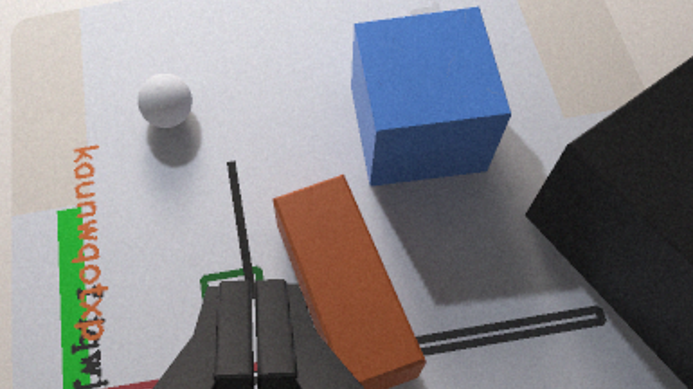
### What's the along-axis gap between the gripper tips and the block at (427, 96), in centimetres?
14.3 centimetres

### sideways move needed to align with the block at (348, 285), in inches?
right: 1.5 inches

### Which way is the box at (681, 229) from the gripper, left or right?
right

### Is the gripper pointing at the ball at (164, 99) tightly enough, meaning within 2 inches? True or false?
true

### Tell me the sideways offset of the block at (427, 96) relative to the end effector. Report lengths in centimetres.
right: 7.3 centimetres

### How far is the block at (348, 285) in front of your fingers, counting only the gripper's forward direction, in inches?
4.3 inches

